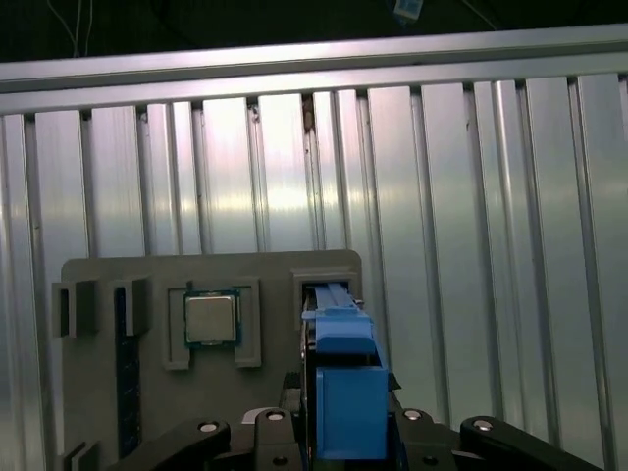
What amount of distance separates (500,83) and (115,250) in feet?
1.01

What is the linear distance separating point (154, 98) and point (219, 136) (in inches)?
2.14

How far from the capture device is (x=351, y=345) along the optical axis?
4.66 inches

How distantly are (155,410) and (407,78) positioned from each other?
0.972 ft

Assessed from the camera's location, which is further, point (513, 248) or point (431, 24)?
point (431, 24)

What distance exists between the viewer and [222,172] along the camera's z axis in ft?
0.92

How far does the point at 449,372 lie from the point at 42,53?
135.3cm

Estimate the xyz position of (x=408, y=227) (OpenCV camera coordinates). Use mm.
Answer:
(71, -9, 284)

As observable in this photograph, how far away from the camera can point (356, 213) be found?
28.3cm

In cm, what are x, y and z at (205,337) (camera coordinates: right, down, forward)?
(-7.0, 6.4, 25.5)

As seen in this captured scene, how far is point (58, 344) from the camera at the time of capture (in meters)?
0.27

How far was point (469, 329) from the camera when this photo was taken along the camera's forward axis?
283mm

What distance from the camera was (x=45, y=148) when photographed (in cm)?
27.6

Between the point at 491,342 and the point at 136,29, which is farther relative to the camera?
the point at 136,29

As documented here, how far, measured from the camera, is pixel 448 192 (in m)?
0.29

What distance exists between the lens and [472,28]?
1.15m

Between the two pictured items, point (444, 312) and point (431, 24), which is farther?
point (431, 24)

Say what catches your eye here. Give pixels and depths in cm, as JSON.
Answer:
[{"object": "chip", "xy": [211, 317], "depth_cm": 25.6}, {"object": "tray", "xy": [274, 270], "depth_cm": 27.0}]
